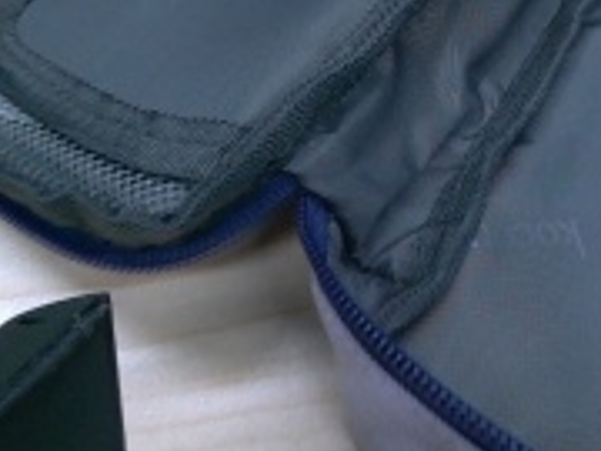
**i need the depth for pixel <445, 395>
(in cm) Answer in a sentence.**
Pixel <445, 395> has a depth from the camera of 10.2 centimeters.

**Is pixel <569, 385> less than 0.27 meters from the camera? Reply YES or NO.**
YES.

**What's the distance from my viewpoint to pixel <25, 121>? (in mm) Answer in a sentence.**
Pixel <25, 121> lies at roughly 146 millimeters from the camera.

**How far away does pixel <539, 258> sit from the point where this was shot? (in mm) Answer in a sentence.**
The z-distance from the camera to pixel <539, 258> is 148 millimeters.

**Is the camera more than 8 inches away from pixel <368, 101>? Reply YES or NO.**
NO.

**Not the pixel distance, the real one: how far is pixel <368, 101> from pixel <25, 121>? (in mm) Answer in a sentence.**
A string stretched from pixel <368, 101> to pixel <25, 121> would measure 66 millimeters.

